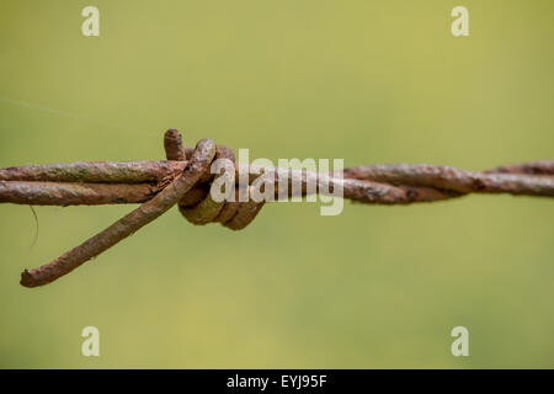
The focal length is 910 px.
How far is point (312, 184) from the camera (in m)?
0.109
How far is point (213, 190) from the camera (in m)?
0.102
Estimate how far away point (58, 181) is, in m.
0.098
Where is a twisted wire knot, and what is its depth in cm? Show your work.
Location: (202, 195)
Edge pixels: (165, 133), (241, 228)
Apparent span = sqrt((241 - 165)^2 + (228 - 133)^2) = 122 px
True span: about 1.4 cm
Depth = focal length * true span / apparent span = 910 * 1.4 / 122 = 10.4 cm
